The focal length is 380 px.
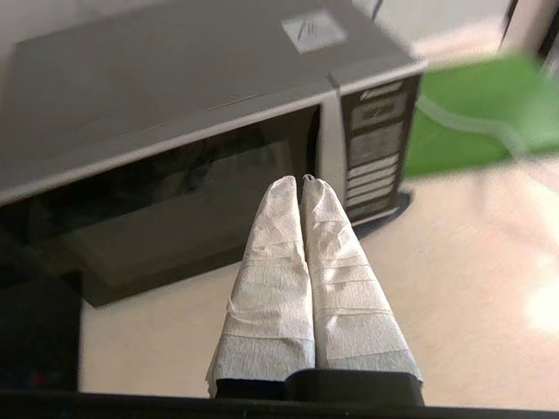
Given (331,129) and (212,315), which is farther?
(212,315)

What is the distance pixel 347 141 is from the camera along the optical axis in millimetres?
440

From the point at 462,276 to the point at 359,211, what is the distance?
17.1 cm

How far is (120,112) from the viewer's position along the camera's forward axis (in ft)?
1.308

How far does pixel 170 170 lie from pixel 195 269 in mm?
208

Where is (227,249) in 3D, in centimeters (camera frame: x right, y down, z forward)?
(-7.8, 6.1, 55.8)

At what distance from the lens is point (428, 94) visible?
76.6 centimetres

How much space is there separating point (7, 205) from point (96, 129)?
0.116 m

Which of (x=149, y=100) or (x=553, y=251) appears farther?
(x=553, y=251)

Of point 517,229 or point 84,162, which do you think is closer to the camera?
point 84,162

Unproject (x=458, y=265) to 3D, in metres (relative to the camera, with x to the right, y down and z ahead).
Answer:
(0.260, 0.081, 0.556)

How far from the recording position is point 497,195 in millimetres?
615

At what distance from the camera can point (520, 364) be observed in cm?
47.2

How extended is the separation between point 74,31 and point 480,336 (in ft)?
2.341

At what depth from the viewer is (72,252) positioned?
0.449m

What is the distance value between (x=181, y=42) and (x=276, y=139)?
0.187 meters

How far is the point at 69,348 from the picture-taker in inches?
20.80

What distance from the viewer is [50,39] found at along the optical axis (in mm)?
537

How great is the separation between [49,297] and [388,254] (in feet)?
1.775

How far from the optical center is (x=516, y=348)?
48.3cm

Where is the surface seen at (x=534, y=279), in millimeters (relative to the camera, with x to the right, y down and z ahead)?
(351, 96, 530)
